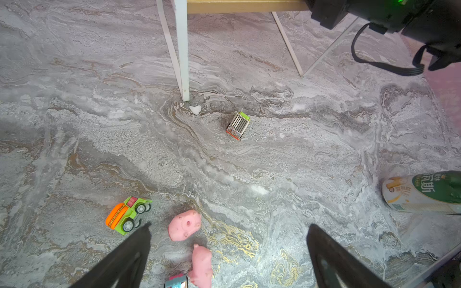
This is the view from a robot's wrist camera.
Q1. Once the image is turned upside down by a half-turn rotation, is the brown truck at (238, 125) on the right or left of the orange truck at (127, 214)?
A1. left

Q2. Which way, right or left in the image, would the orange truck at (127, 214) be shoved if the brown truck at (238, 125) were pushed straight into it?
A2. left

